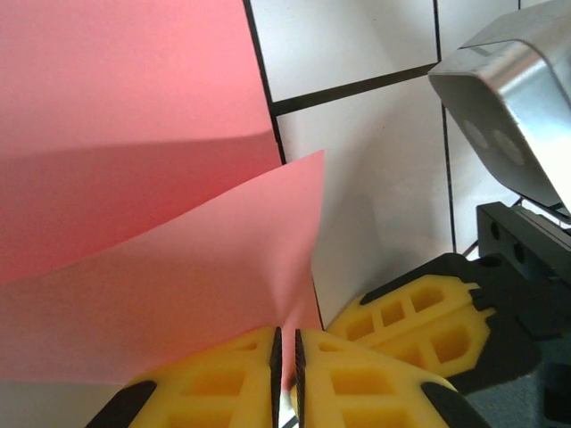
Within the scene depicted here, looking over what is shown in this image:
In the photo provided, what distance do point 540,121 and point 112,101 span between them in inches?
3.44

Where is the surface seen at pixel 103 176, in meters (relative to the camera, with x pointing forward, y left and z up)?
(0.075, 0.039, 0.008)

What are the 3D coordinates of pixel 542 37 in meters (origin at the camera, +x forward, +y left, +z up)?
(0.064, -0.047, 0.033)

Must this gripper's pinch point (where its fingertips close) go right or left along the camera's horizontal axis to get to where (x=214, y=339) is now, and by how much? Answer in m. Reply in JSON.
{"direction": "left", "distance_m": 0.018}

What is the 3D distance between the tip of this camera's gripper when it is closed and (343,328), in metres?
0.04

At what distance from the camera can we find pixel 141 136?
0.08 m

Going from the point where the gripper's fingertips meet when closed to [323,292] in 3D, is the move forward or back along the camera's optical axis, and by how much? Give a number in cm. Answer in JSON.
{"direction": "forward", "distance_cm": 3.0}

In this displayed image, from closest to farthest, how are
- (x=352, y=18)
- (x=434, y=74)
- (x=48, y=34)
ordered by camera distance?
(x=48, y=34) < (x=434, y=74) < (x=352, y=18)

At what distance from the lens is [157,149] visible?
81 millimetres

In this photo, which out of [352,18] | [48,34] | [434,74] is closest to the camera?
[48,34]

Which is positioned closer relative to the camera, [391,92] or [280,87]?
[280,87]

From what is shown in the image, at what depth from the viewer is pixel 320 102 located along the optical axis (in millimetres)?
113

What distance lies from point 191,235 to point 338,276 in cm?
6.4

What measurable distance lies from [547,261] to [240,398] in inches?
3.64

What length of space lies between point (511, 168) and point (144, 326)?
9.7cm

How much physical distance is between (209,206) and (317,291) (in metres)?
0.05

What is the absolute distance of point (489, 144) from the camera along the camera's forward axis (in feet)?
0.30

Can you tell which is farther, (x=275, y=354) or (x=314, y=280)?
(x=314, y=280)

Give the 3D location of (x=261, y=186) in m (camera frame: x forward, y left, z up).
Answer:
(0.099, 0.006, 0.008)

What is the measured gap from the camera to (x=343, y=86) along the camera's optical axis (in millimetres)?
119

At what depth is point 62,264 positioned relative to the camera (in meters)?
0.07

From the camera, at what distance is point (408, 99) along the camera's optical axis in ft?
0.47

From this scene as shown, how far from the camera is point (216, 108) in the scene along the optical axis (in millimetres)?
90

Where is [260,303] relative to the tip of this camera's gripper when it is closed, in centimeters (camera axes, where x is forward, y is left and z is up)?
(0.1, 0.8, 1.1)

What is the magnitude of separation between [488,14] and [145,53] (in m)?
0.18

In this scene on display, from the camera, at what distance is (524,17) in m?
0.08

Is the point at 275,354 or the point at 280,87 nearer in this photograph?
the point at 275,354
